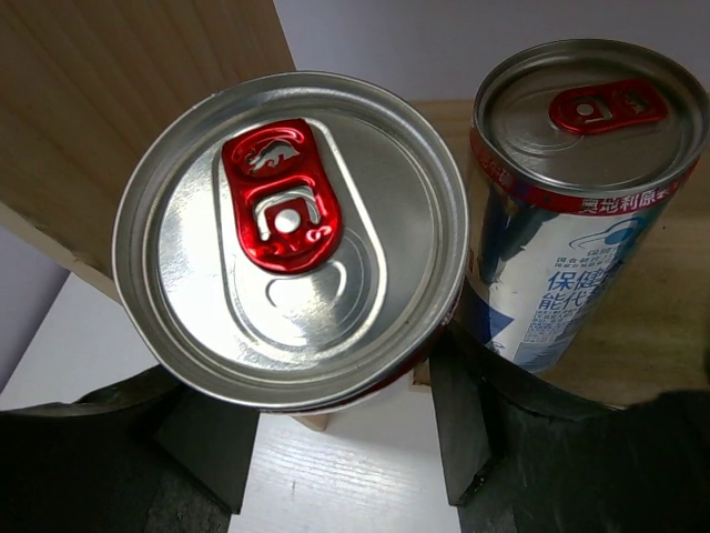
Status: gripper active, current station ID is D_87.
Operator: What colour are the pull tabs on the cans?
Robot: The pull tabs are red.
Operator: Camera-to-point (529, 264) range?
Robot: 119mm.
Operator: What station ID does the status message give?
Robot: The station ID is D_87.
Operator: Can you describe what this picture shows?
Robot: A black gripper is around a silver-topped drink can with a red pull tab, and a second similar can stands to the right near wooden boards.
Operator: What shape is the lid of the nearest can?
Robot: Round, like a circle
